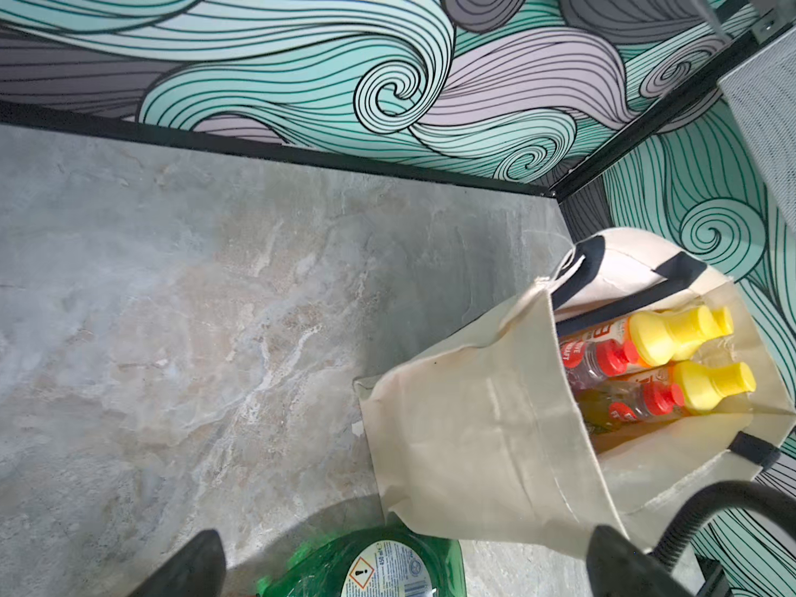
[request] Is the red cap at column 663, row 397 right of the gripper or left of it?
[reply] Right
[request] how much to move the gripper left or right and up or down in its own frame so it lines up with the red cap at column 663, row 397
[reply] Right by 24.5 cm, down by 11.9 cm
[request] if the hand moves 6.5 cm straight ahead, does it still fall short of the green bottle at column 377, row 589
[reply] Yes
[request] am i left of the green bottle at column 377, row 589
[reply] No
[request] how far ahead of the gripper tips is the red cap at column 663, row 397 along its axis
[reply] Approx. 21.9 cm
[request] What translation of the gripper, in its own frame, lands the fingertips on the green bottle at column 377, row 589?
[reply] Left by 2.3 cm, down by 23.2 cm, forward by 12.1 cm
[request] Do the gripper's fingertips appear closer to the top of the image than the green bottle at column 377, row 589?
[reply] Yes
